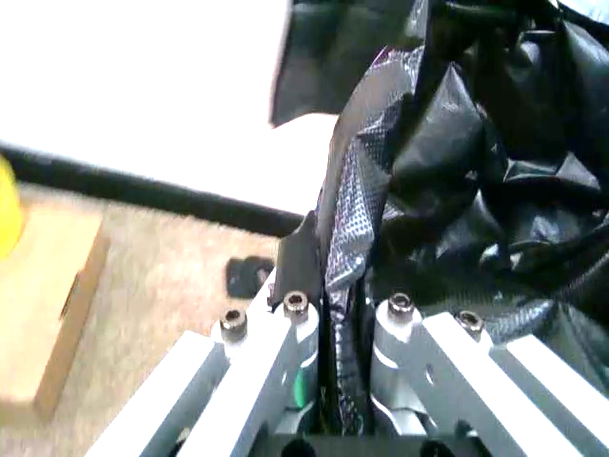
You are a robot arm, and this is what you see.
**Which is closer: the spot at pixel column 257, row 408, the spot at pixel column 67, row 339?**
spot at pixel column 257, row 408

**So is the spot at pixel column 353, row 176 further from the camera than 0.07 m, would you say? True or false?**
True.

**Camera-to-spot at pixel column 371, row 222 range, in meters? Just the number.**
0.097

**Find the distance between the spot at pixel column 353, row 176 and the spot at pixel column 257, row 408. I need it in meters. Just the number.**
0.060

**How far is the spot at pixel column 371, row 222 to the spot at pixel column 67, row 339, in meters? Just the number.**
0.392

